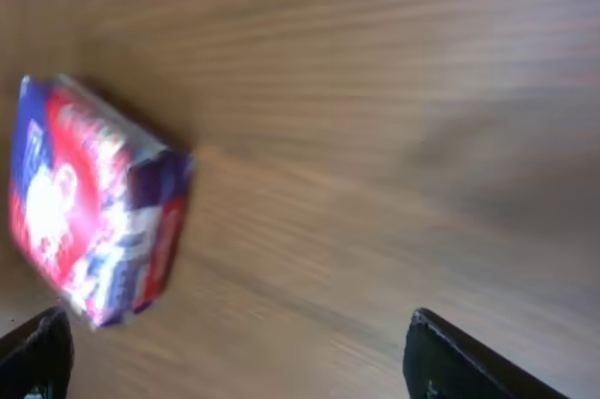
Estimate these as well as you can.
Operator: distance gripper fingertips→the red-and-blue packet? Use a full sentence.
Robot: The Euclidean distance from the gripper fingertips to the red-and-blue packet is 179 mm.
